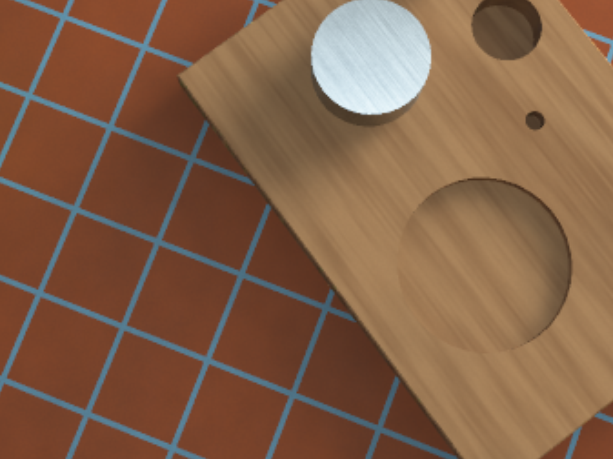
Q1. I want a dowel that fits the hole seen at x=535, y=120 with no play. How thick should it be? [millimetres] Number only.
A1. 6

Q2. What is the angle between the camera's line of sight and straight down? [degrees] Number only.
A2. 7

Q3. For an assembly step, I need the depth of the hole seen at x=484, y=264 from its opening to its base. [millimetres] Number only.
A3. 4

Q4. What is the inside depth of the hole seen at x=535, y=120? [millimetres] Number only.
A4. 6

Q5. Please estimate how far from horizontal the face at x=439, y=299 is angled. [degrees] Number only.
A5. 0

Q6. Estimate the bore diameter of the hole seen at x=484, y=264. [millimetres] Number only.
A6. 50

